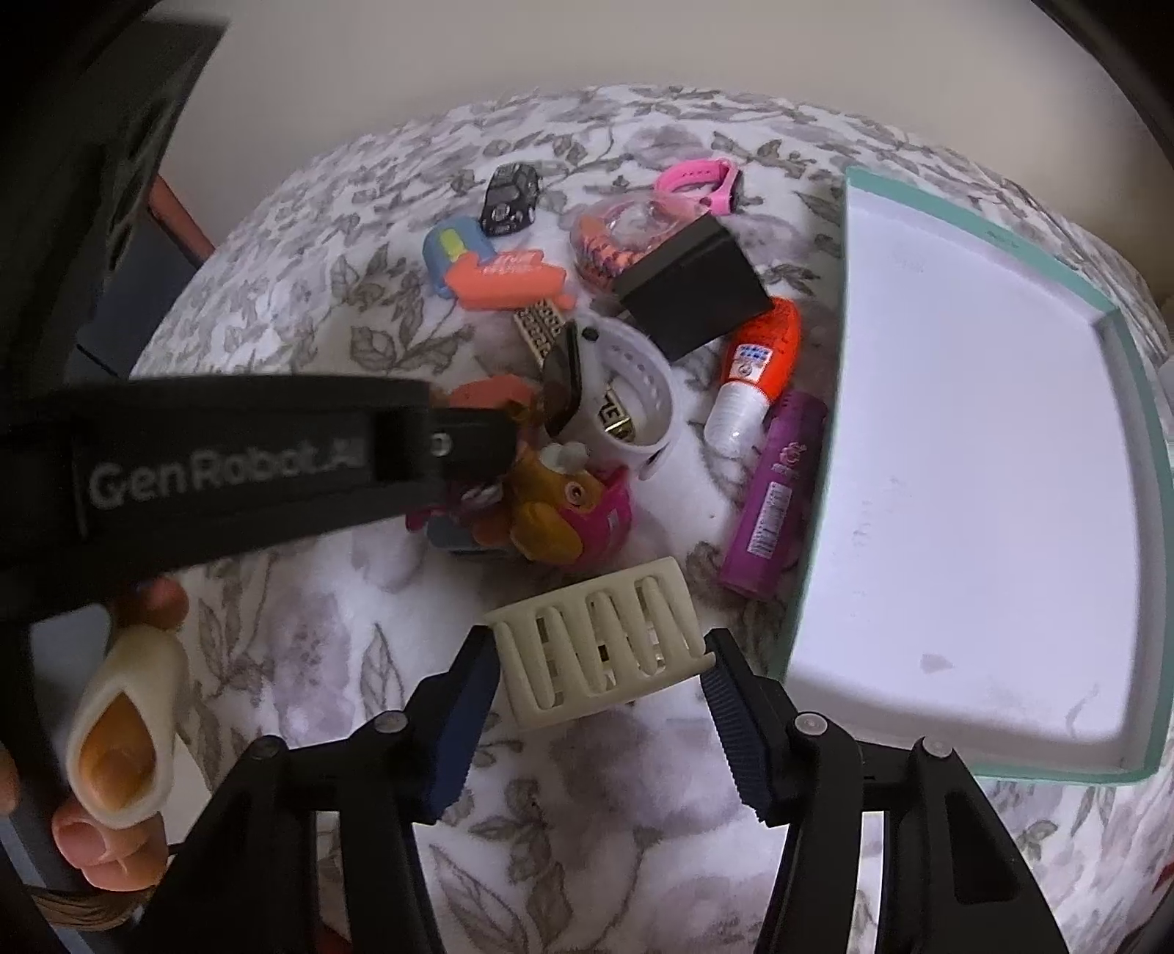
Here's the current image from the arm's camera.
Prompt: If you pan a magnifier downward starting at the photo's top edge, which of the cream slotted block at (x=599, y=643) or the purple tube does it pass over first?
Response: the purple tube

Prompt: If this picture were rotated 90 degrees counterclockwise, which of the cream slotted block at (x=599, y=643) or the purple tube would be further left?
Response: the purple tube

